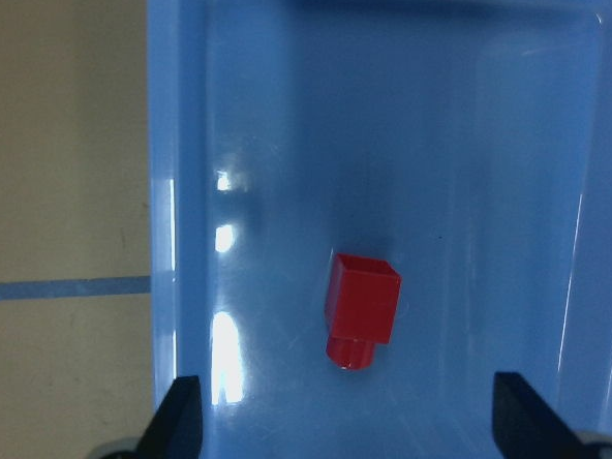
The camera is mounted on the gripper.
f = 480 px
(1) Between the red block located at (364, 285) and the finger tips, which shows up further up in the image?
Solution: the red block located at (364, 285)
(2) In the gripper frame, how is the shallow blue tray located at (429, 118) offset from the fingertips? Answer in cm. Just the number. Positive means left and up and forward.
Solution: [-5.5, 9.7, 11.9]
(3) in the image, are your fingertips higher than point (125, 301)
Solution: no
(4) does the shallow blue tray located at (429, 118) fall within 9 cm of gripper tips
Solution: no
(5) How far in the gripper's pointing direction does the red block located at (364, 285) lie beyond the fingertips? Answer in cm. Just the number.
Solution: 8.7
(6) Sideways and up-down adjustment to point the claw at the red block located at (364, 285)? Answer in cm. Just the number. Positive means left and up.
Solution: [-1.6, 1.0]
